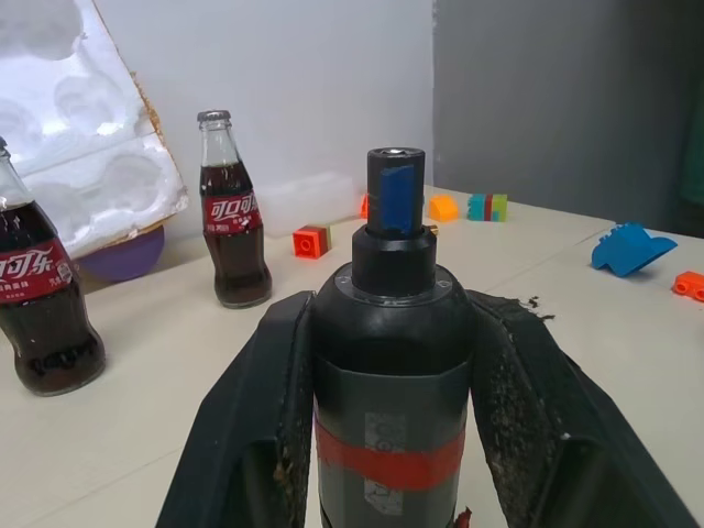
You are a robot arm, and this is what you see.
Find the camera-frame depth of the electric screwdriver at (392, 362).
approx. 77 mm

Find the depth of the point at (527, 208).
approx. 698 mm

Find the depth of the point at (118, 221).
approx. 468 mm

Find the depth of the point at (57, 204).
approx. 430 mm

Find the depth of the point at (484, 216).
approx. 629 mm

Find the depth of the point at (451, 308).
approx. 81 mm

